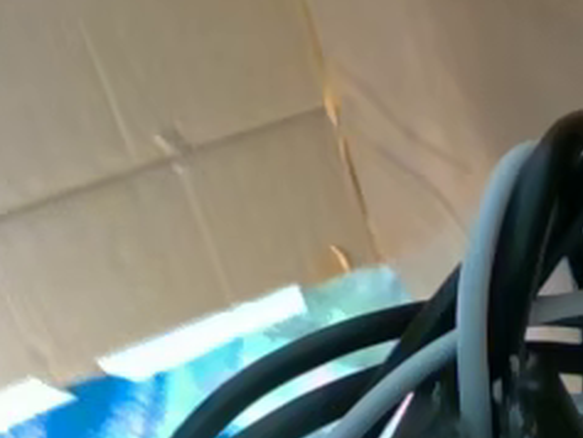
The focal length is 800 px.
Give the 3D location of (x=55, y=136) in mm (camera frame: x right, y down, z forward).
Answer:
(-223, -83, 843)

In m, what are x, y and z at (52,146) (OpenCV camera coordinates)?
(-0.226, -0.073, 0.846)

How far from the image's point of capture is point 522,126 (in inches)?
14.56

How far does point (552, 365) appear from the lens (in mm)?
86

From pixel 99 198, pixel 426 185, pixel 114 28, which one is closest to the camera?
pixel 426 185

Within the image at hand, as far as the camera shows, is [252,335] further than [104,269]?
Yes

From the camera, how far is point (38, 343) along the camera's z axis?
0.929 meters

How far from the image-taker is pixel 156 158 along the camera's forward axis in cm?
86.9

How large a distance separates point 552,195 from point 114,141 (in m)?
0.796

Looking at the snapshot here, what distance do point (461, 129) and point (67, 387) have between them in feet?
2.086

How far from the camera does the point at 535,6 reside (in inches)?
12.16

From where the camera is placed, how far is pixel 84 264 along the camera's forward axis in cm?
90.2

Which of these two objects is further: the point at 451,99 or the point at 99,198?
the point at 99,198

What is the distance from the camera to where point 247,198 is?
904 mm

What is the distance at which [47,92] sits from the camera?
32.44 inches

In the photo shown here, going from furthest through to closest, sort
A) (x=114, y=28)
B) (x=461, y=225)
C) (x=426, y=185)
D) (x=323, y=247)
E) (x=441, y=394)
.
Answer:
(x=323, y=247) → (x=114, y=28) → (x=426, y=185) → (x=461, y=225) → (x=441, y=394)

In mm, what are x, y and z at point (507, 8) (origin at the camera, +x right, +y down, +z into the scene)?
(94, -92, 336)

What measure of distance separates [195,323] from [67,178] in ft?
0.709

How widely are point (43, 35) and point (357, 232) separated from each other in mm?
387

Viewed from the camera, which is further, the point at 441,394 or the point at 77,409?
the point at 77,409

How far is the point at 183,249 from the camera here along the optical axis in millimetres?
915

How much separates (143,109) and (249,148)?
4.48 inches

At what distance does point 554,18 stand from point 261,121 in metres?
0.592
